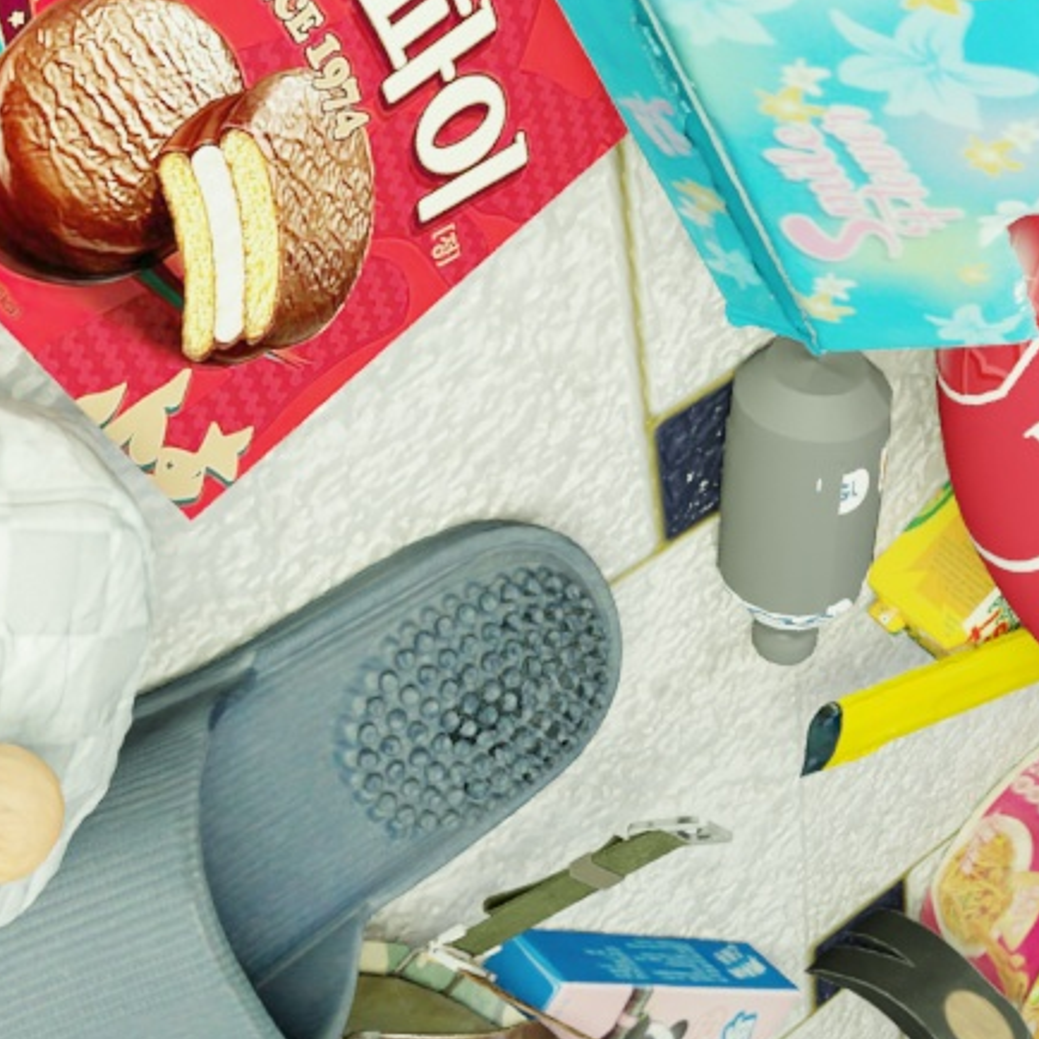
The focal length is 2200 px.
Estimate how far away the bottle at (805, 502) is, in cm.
63.7
